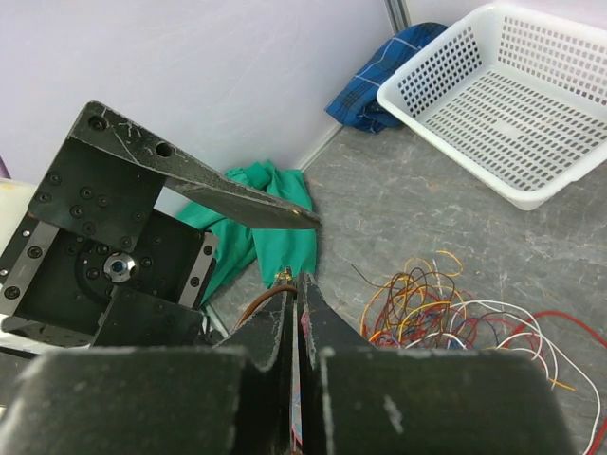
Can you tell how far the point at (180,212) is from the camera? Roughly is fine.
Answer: approx. 761 mm
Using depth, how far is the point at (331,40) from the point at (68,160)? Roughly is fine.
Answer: approx. 702 mm
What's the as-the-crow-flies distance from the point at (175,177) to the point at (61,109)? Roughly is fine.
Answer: approx. 518 mm
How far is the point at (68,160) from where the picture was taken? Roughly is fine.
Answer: approx. 175 mm
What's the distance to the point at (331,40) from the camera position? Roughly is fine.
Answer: approx. 757 mm
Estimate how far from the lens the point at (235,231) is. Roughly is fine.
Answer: approx. 716 mm
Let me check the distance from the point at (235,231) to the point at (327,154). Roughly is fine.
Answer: approx. 256 mm
